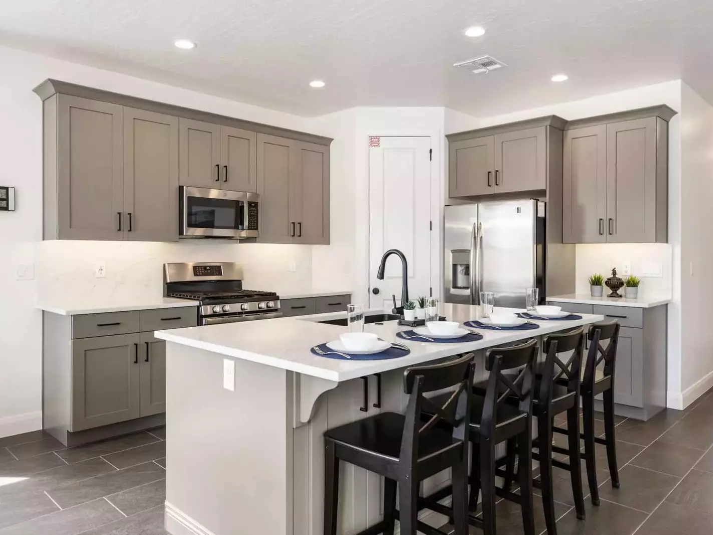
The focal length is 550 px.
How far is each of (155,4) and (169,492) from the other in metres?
2.57

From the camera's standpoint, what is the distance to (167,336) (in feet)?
7.73

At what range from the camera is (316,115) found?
5.59m

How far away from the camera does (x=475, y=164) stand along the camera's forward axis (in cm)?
516

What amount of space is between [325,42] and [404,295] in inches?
73.7

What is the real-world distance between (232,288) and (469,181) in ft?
7.95

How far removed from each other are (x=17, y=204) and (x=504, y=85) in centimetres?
380

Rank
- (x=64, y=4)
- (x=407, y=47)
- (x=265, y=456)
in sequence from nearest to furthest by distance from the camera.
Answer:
(x=265, y=456), (x=64, y=4), (x=407, y=47)

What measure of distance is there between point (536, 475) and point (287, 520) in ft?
5.58

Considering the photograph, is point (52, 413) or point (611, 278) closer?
point (52, 413)

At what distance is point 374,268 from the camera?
523cm

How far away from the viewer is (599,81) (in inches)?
175

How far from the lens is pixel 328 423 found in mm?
2091

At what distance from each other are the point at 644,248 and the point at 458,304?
6.45 ft

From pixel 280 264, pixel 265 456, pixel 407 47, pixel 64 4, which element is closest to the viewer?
pixel 265 456

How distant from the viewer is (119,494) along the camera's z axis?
2.82 m

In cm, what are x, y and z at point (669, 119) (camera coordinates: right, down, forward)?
(253, -120, 448)

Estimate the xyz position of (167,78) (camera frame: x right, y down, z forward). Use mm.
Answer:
(-1509, -1511, 4399)

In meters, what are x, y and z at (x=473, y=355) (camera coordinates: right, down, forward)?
(0.40, 0.30, 1.87)

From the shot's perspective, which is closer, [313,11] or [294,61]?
[313,11]

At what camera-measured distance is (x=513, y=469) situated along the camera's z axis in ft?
8.96

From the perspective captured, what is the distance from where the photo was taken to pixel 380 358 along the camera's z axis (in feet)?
6.14

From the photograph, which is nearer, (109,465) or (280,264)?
(109,465)
